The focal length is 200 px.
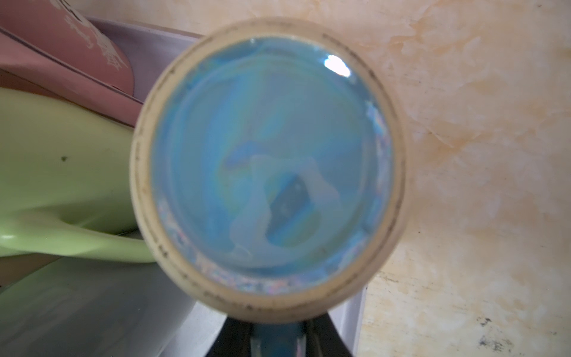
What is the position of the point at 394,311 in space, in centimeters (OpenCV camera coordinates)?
(9.5, 10.7, 16.4)

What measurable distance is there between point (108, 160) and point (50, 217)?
32 millimetres

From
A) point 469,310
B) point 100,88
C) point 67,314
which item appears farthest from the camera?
point 469,310

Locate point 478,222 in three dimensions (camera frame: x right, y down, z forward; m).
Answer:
(0.169, 0.040, 0.168)

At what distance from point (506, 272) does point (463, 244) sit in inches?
1.55

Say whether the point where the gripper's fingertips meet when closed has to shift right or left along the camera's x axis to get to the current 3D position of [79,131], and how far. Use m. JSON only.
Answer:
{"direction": "left", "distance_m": 0.096}

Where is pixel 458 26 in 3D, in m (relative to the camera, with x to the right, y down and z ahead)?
(0.164, -0.122, 0.180)

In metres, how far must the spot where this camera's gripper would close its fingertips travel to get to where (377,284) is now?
0.113

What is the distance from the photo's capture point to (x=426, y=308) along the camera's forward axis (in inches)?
6.45

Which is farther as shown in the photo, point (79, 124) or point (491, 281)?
point (491, 281)

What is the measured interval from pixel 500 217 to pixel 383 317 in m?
0.126

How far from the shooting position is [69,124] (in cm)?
9.3

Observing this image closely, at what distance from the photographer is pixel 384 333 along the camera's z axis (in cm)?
16.2

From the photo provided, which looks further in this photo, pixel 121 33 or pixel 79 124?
pixel 121 33

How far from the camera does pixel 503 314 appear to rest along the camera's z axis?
163 mm

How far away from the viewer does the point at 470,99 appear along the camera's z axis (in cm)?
17.5

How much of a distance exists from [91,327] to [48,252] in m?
0.036

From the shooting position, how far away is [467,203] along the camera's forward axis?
169 mm

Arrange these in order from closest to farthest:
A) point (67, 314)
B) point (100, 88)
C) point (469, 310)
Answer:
1. point (67, 314)
2. point (100, 88)
3. point (469, 310)

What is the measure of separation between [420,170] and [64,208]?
0.769ft

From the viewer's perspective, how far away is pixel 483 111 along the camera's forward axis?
0.175 metres

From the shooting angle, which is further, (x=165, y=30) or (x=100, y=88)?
(x=165, y=30)

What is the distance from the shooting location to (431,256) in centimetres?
16.7

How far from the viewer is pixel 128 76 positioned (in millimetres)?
161

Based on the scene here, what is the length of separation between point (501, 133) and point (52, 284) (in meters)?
0.314

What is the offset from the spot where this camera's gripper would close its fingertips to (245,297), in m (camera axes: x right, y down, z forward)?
(-0.010, -0.018, -0.039)

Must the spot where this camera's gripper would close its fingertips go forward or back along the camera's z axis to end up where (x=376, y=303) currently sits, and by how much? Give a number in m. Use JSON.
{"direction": "forward", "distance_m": 0.069}
